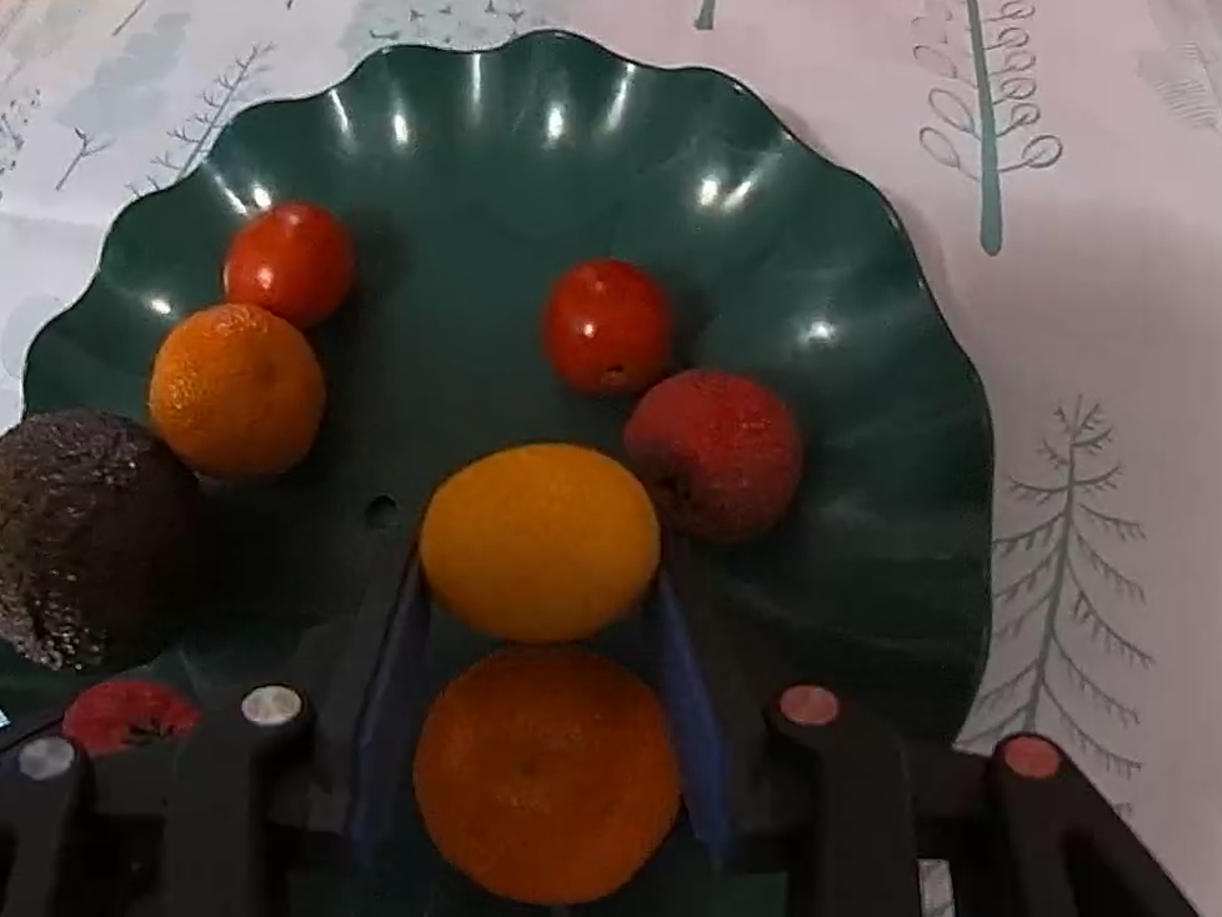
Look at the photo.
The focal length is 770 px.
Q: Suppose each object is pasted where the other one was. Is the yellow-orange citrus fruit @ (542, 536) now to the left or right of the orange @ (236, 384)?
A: left
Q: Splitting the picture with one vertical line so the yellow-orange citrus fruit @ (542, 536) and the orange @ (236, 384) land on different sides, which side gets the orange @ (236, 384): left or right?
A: left
